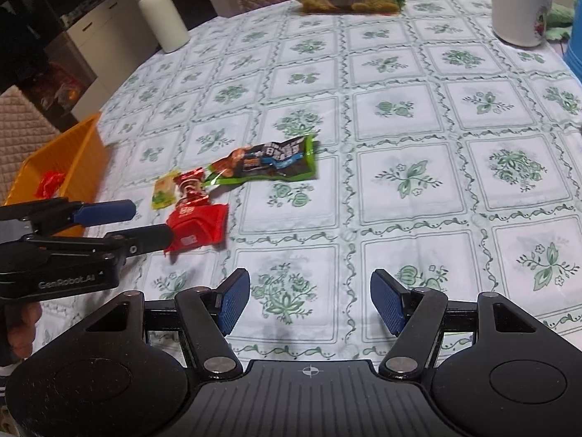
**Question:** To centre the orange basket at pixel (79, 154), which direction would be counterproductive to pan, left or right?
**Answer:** Right.

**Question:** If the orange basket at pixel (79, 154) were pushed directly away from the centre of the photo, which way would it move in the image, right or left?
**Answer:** Left.

